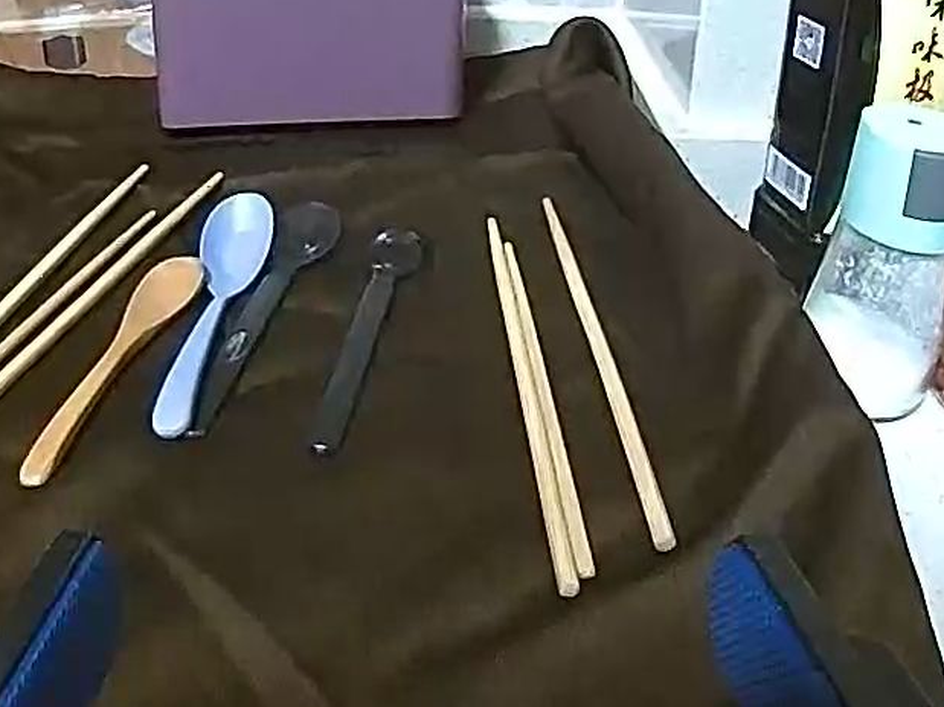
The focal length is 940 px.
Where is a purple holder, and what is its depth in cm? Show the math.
Pixel: (281, 34)
Opposite edges: (155, 39), (464, 27)
Size in pixels = √((464 − 155)² + (39 − 27)²) = 309 px
Physical size ≈ 18.1 cm
Depth = focal length × physical size ÷ size in pixels = 940 × 18.1 ÷ 309 = 55.1 cm
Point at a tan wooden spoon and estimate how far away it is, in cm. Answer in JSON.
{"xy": [171, 282], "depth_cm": 40.9}
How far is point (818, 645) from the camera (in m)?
0.084
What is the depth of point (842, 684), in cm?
7.7
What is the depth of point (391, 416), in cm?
34.3
